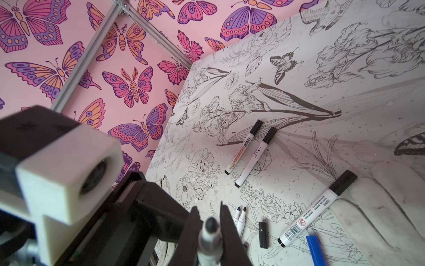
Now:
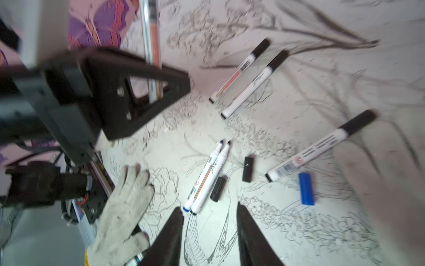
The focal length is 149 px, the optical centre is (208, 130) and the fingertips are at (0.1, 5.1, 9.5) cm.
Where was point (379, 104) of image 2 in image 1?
[358, 163]
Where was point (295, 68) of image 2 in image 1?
[284, 139]
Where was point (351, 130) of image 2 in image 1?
[339, 189]
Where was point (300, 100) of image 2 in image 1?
[294, 164]
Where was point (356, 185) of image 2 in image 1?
[361, 245]
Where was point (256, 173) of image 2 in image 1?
[272, 238]
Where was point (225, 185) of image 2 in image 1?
[248, 253]
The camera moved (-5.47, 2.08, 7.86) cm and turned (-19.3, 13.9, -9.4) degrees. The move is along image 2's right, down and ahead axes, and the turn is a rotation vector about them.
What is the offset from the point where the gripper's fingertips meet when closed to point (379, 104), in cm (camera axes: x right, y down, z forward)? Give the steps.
Same point in image 1: (358, 163)
Lens distortion: small
Corrected for the turn = (358, 163) rotated by (19.3, -13.9, 9.4) degrees = (293, 128)
Shift in x = 293 - 379 = -86 px
Pixels from centre = 293 - 208 = 85 px
Depth = (focal length · move right - pixels from centre · move ahead) / shift = (149 · (-5.47) - 85 · 7.86) / (-86) = (-815.03 - 668.1) / (-86) = -1483.13 / (-86) = 17.2 cm
Right of the camera ≈ 19.7 cm
Down from the camera ≈ -2.7 cm
Offset = (right, down, depth) - fingertips = (19.7, -2.7, 17.2) - (0.1, 5.1, 9.5) = (19.6, -7.8, 7.7) cm
Is that point where the fingertips would close? no
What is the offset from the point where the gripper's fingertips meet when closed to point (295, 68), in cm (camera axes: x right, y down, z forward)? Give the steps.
Same point in image 1: (284, 139)
Lens distortion: small
Corrected for the turn = (284, 139) rotated by (19.3, -13.9, 9.4) degrees = (246, 98)
Shift in x = 246 - 295 = -49 px
Pixels from centre = 246 - 208 = 38 px
Depth = (focal length · move right - pixels from centre · move ahead) / shift = (149 · (-5.47) - 38 · 7.86) / (-49) = (-815.03 - 298.68) / (-49) = -1113.71 / (-49) = 22.7 cm
Right of the camera ≈ 13.1 cm
Down from the camera ≈ -8.8 cm
Offset = (right, down, depth) - fingertips = (13.1, -8.8, 22.7) - (0.1, 5.1, 9.5) = (13.0, -13.9, 13.2) cm
Is that point where the fingertips would close? no
